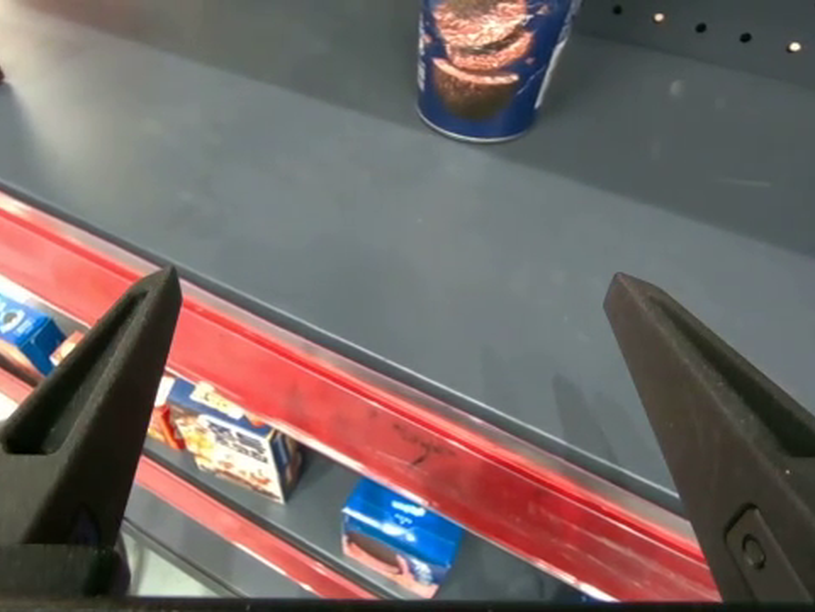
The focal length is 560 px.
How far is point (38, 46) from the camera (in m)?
0.327
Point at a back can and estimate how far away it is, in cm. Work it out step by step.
Pixel: (493, 41)
Edge pixels: (418, 71), (550, 71)
Apparent size = 550 - 418 = 132 px
True size ≈ 6.1 cm
Depth = focal length × true size / apparent size = 560 × 6.1 / 132 = 25.9 cm
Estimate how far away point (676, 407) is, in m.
0.097
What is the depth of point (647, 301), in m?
0.109
